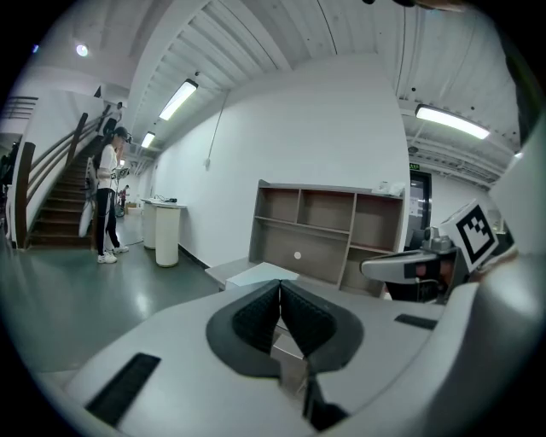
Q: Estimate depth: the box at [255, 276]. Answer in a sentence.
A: The box at [255, 276] appears at a camera distance of 60.4 cm.
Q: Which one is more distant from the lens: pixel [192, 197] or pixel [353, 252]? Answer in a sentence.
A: When pixel [192, 197] and pixel [353, 252] are compared by camera distance, the farther is pixel [192, 197].
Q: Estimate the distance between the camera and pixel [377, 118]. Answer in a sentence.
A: The image puts pixel [377, 118] at a depth of 62.4 cm.
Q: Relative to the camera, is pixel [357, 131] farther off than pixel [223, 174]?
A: nope
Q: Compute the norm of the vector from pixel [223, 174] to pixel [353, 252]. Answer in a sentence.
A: Between pixel [223, 174] and pixel [353, 252], the distance is 139.4 cm.
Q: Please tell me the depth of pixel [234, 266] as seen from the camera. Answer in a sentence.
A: Looking through the camera, pixel [234, 266] is about 79.4 cm away.
